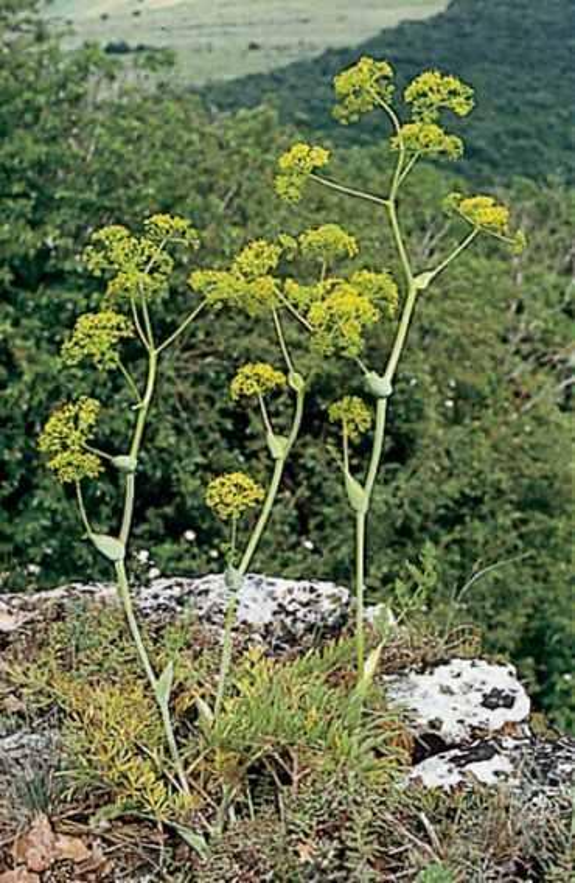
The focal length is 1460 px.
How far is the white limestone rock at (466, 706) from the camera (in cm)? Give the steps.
Edge pixels: (393, 705), (517, 674)
Actual size ≈ 20.5 cm
Apparent size = √((517 - 393)² + (705 - 674)²) = 128 px
Depth = focal length × actual size / apparent size = 1460 × 20.5 / 128 = 233.8 cm
